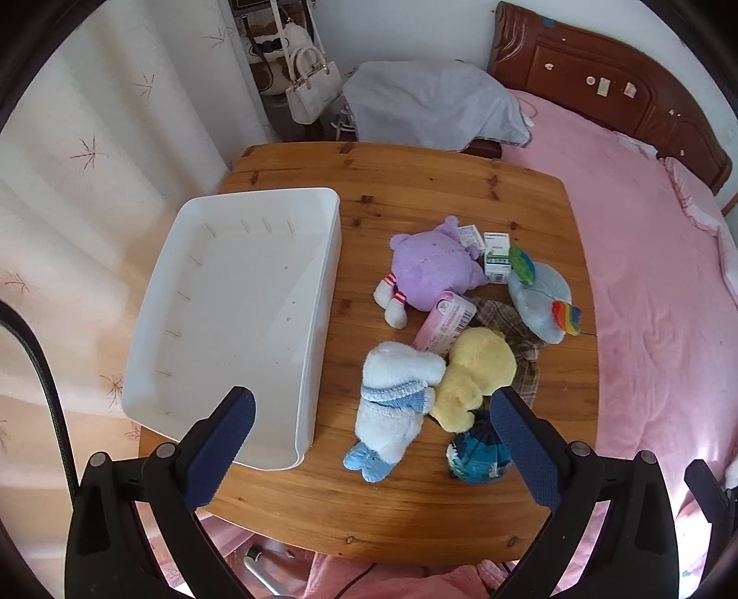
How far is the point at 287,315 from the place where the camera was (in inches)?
13.70

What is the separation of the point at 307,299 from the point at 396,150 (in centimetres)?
32.0

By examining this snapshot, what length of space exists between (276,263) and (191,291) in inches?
5.54

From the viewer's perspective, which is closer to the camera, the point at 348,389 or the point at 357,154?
the point at 348,389

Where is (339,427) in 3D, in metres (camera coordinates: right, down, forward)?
(-0.032, 0.135, 0.297)

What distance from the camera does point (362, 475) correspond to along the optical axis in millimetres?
276

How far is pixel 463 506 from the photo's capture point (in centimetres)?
25.3

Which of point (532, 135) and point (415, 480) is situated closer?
point (415, 480)

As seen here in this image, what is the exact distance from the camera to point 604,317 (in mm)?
438

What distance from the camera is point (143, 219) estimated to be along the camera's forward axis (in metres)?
0.312

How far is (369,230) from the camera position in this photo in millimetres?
390

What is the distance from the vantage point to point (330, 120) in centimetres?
70.9

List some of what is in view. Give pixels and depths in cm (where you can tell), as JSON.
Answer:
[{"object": "wooden headboard", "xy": [614, 88]}, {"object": "pink bed", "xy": [655, 277]}, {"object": "grey cloth", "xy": [429, 106], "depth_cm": 63.4}, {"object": "empty white bin", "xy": [240, 314], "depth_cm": 35.3}, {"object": "wooden table", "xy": [415, 194], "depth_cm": 41.3}]

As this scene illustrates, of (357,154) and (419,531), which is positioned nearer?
(419,531)

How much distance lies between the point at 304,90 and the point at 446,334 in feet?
2.462

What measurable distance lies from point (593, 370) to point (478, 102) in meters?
0.726

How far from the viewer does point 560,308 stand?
244mm

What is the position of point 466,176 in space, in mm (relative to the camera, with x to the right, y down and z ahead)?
(168, -225, 425)
